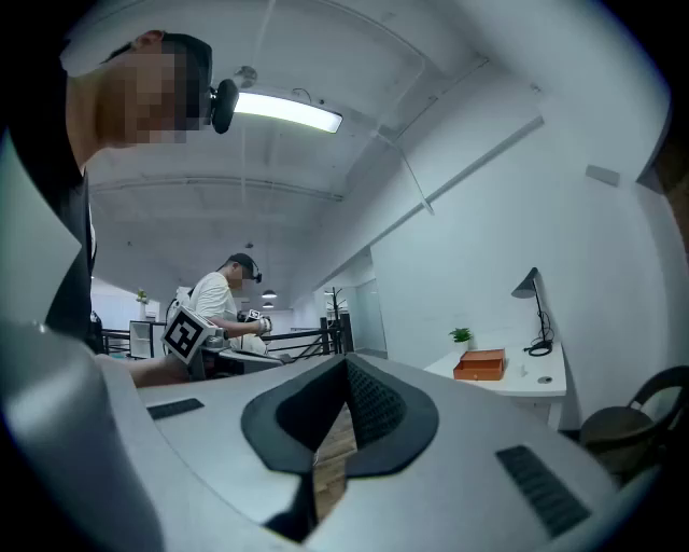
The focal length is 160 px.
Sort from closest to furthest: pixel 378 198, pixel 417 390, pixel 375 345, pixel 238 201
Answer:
1. pixel 417 390
2. pixel 378 198
3. pixel 238 201
4. pixel 375 345

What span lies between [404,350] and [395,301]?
0.59 metres

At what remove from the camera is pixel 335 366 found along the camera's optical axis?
94 millimetres

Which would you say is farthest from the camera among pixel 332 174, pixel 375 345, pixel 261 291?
pixel 261 291

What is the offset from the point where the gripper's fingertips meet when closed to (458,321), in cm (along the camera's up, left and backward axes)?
(-35.0, -95.1, -108.5)

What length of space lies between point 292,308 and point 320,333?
2.74 meters

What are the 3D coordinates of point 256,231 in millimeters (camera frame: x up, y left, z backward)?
(1114, 2328, -3808)

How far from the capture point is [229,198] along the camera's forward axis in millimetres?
2713

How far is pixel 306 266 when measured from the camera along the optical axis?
198.96 inches

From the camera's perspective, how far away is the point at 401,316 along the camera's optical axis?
1.80m

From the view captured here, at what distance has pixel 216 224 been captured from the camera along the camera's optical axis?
3213 millimetres

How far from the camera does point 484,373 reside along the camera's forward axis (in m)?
0.56

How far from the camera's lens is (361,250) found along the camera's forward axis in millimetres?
2526

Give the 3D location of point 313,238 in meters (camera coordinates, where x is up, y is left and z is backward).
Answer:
(1.025, 0.952, -4.562)

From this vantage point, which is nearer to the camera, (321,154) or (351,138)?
(351,138)

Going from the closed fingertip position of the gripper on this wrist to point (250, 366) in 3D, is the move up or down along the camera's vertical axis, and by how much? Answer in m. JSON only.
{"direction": "down", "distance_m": 0.082}

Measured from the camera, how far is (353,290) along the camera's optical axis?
18.194 feet

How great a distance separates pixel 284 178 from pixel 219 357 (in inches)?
116.83

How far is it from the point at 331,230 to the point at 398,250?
2.07 meters

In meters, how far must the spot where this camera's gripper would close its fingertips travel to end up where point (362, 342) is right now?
5.51

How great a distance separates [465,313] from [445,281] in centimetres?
32.5

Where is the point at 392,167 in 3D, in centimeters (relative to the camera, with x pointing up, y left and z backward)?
(136.9, -58.5, -182.3)

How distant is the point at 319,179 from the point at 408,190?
1705 millimetres

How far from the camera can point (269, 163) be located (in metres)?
2.10

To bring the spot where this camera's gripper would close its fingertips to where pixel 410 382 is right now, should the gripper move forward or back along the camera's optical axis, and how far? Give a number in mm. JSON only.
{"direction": "back", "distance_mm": 37}

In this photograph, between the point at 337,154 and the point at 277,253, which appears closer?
the point at 337,154

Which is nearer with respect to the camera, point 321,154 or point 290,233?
point 321,154
